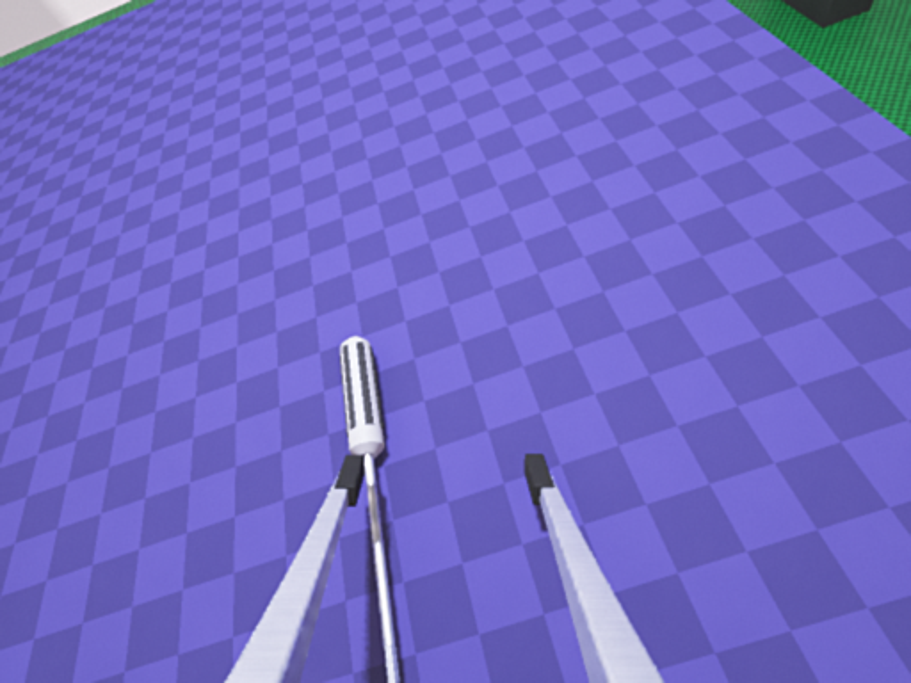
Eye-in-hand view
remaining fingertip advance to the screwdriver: 0.6 inches
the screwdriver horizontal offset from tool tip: 1.1 inches to the left
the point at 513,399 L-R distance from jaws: 1.0 inches to the right
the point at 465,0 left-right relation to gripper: Right
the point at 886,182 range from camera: 8.0 inches
